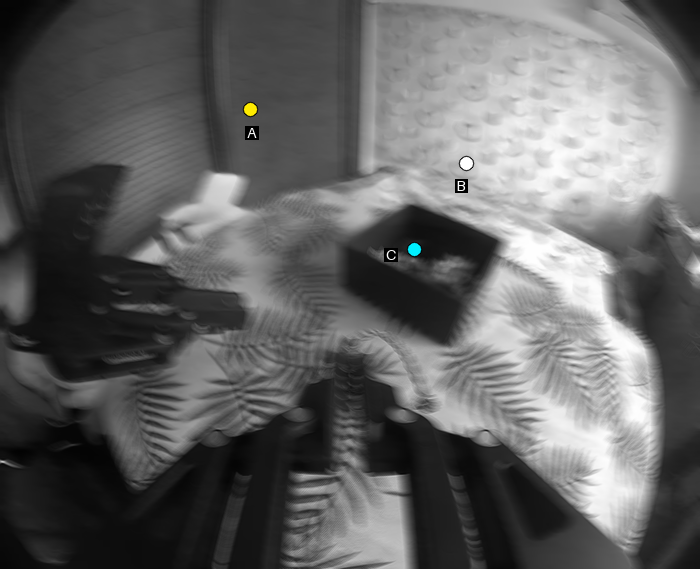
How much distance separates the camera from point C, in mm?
322 mm
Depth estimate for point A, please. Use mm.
747 mm
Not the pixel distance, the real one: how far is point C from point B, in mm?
1905 mm
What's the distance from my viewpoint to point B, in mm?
1753 mm
